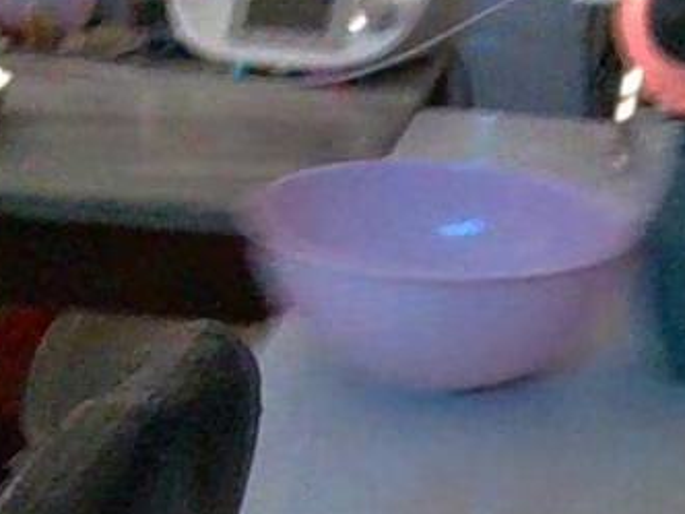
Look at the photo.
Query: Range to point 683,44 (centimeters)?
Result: 68.7 cm
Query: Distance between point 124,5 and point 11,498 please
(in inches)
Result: 42.9 in
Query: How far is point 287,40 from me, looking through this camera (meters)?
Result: 0.851 m
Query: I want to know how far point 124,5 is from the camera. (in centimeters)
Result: 108.3 cm
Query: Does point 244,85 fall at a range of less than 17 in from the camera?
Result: no
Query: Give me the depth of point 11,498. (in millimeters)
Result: 67 mm
